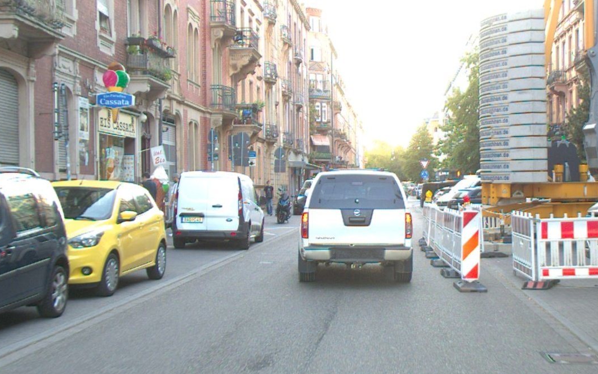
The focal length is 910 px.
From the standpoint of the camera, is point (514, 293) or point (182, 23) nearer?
point (514, 293)

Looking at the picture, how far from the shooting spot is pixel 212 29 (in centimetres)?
3912

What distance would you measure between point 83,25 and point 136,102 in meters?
2.21

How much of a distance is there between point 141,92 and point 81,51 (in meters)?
4.22

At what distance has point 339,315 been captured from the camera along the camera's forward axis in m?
11.2

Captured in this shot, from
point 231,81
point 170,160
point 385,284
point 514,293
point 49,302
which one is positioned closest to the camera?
point 49,302

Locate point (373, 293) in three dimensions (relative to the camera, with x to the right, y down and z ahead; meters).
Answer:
(1.11, 1.51, 13.49)

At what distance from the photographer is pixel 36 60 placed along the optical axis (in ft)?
66.5

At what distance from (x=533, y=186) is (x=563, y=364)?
15239 mm

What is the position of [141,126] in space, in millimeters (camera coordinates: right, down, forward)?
(-4787, -1757, 28506)

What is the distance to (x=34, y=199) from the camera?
10.3 meters

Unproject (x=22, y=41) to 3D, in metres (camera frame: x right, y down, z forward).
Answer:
(-5.69, -2.87, 19.62)

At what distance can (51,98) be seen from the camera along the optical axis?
69.7 ft

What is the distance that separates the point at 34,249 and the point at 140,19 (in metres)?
20.3

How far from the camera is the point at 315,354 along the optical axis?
28.2 ft

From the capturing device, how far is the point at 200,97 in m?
37.5

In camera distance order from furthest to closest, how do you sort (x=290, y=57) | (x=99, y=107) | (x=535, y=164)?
1. (x=290, y=57)
2. (x=99, y=107)
3. (x=535, y=164)

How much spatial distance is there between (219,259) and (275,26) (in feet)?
131

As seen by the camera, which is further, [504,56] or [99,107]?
[99,107]

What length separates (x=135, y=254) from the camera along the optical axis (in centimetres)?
1371

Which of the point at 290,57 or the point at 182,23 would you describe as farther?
the point at 290,57

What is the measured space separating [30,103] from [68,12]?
3.58 m

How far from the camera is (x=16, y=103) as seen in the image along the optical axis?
19916 mm
